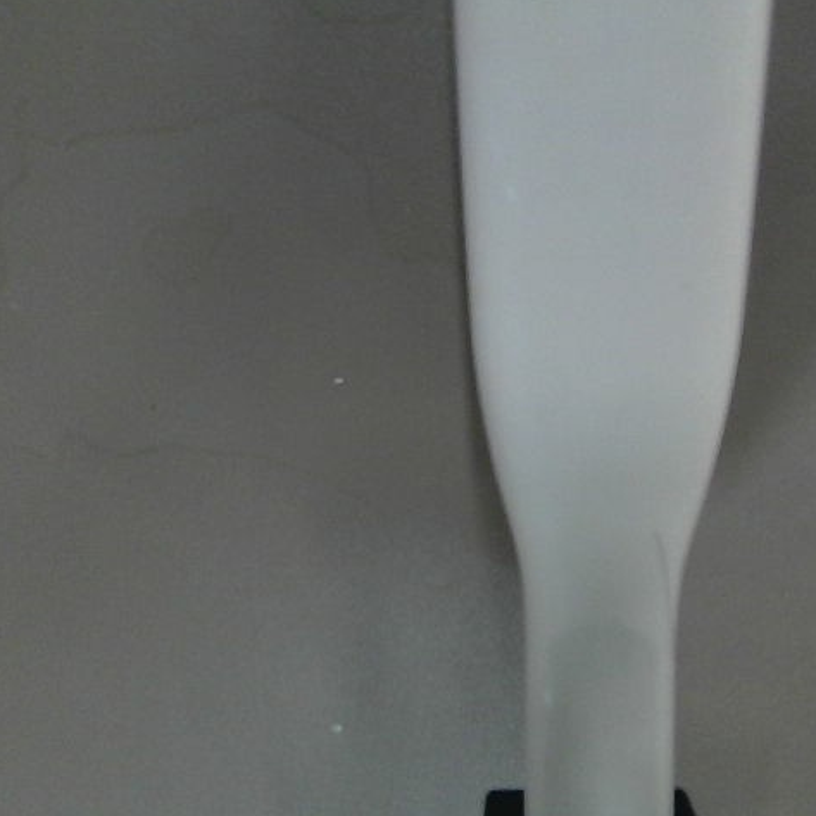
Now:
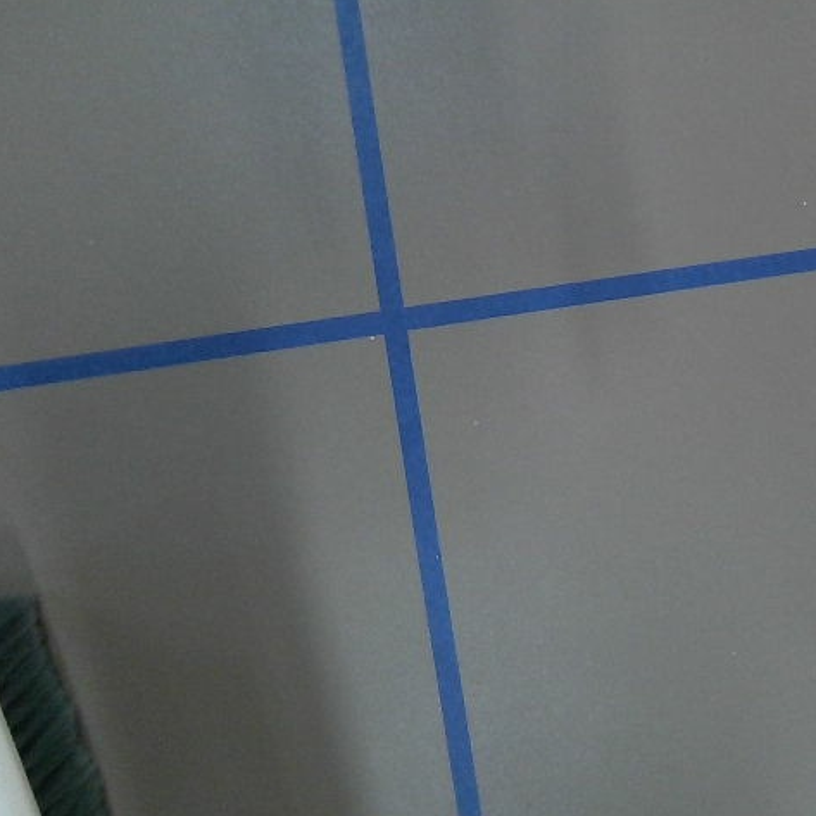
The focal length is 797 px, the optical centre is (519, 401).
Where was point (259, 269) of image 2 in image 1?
out of view
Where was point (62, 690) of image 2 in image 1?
out of view
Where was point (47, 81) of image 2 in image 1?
out of view
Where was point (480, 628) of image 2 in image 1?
out of view
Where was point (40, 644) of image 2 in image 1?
out of view
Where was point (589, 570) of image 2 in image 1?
out of view
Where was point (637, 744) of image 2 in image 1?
out of view
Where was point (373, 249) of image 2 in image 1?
out of view
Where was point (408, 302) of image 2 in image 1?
out of view
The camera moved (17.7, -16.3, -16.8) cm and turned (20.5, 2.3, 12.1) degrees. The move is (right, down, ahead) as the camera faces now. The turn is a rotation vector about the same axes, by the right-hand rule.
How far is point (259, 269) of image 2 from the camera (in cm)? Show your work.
In image 1: out of view, so can't triangulate
Depth by eye: about 33.2 cm
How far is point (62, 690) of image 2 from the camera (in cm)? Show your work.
In image 1: out of view, so can't triangulate
Depth by eye: about 33.1 cm
